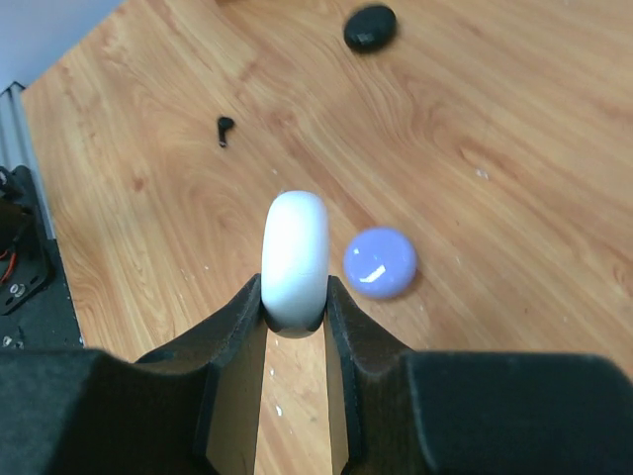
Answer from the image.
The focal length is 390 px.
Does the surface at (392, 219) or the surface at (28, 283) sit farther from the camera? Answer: the surface at (28, 283)
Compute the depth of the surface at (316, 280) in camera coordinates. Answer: 11.0 centimetres
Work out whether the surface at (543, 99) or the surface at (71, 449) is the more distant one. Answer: the surface at (543, 99)
